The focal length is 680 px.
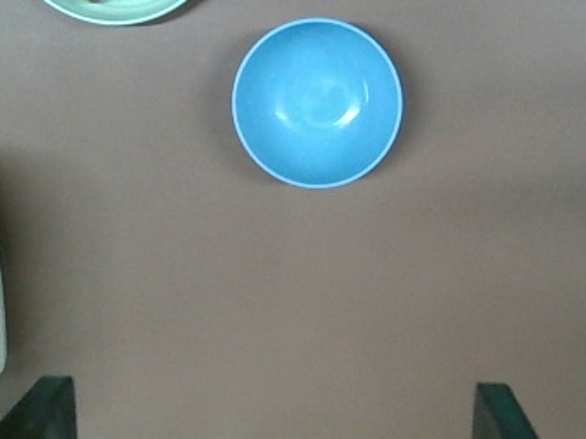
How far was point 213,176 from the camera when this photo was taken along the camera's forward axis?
608 millimetres

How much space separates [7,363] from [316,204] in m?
0.34

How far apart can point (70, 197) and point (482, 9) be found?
0.40 meters

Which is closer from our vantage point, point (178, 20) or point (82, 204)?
point (178, 20)

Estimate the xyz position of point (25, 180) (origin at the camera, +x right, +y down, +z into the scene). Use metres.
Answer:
(-0.243, -0.036, 0.621)

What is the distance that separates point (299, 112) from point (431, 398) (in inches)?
11.89

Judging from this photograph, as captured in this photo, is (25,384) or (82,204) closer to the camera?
(82,204)

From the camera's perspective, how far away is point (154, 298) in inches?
25.43

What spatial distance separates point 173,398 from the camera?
675 mm

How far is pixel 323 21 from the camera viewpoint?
0.51 metres

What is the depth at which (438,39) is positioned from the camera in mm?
558

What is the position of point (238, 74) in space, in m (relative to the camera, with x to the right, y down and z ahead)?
(-0.043, -0.115, 0.528)

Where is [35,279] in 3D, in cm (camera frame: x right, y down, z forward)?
(-24.1, 5.6, 64.9)

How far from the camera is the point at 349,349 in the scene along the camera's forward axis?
646 mm

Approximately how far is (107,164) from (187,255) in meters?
0.11

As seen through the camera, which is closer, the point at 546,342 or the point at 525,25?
the point at 525,25

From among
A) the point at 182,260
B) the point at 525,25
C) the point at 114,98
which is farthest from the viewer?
the point at 182,260

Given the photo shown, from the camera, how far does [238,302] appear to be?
64.1 centimetres

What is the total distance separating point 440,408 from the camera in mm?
656

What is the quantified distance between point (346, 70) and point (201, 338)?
0.29m

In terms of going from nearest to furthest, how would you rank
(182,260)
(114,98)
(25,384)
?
(114,98) → (182,260) → (25,384)

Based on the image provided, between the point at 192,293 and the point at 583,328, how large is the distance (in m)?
0.36

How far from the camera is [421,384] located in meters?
0.65
